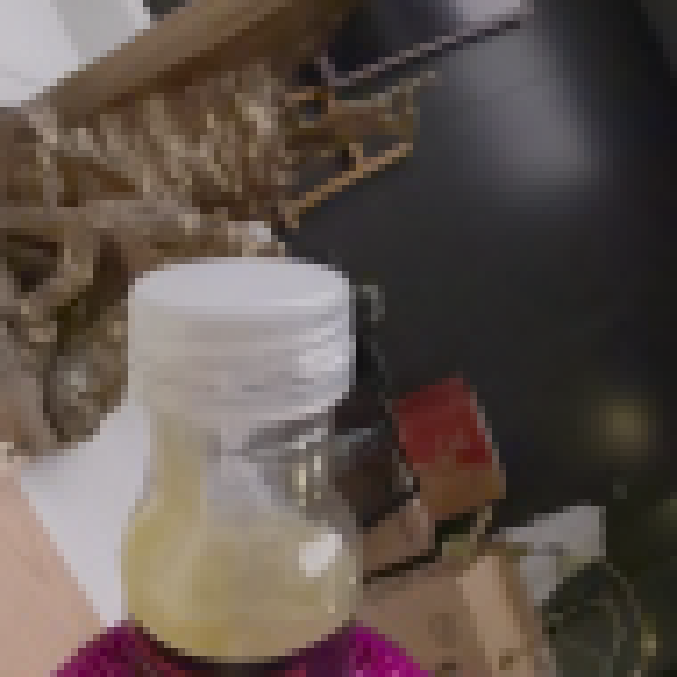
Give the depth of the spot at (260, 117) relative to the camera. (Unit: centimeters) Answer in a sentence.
The spot at (260, 117) sits 50.1 cm from the camera.
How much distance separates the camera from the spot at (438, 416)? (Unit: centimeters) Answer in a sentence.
The distance from the camera to the spot at (438, 416) is 206.7 cm.
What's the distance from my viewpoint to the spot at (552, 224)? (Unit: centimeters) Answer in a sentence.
The range from the camera to the spot at (552, 224) is 243.7 cm.
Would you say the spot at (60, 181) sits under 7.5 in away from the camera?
no
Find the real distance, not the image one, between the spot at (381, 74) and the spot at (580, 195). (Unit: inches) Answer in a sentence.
distance from the spot at (381, 74) to the spot at (580, 195) is roughly 37.3 in
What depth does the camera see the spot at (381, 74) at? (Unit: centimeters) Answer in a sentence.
The camera sees the spot at (381, 74) at a depth of 224.6 cm.
